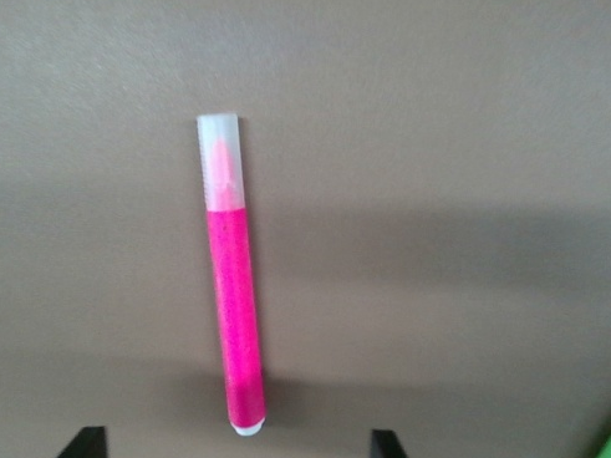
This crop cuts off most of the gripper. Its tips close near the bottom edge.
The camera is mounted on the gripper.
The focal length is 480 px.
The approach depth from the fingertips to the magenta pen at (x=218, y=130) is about 3 centimetres.
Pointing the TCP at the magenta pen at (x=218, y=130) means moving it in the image up.
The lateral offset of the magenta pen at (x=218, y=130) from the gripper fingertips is 1 centimetre left.
